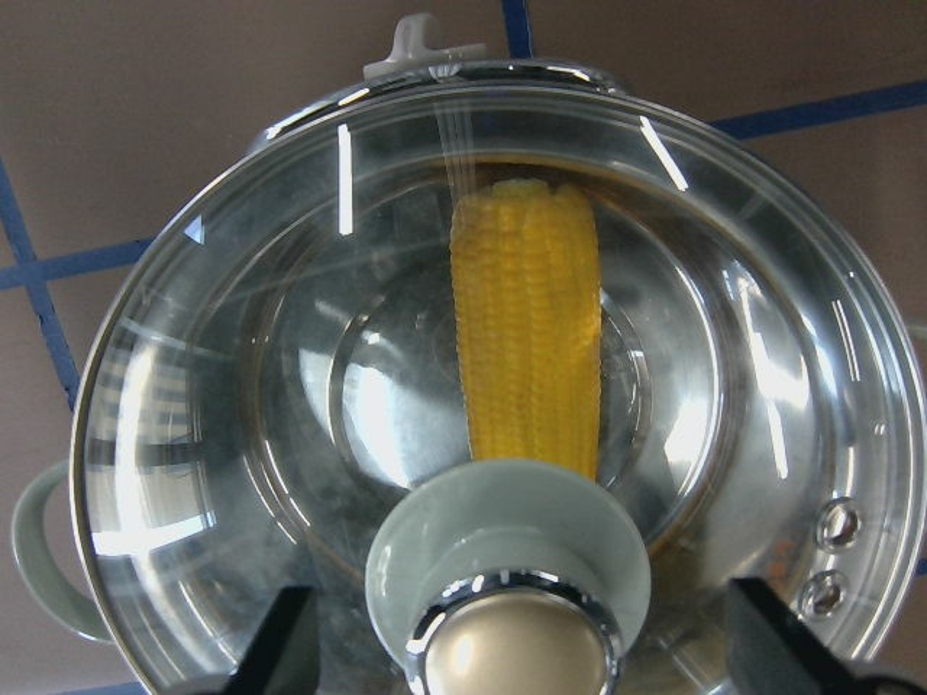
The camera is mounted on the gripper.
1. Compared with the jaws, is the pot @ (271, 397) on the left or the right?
left
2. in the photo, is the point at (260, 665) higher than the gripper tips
no
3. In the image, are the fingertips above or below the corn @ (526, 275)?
below
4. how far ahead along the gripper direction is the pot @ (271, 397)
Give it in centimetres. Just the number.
9.6
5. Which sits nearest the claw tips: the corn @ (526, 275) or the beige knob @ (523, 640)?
beige knob
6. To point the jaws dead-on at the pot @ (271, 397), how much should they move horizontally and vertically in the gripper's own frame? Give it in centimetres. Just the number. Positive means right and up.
(-8.6, 3.1)
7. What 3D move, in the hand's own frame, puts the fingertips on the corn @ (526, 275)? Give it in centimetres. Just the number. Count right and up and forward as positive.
(0.7, 7.6, 5.9)
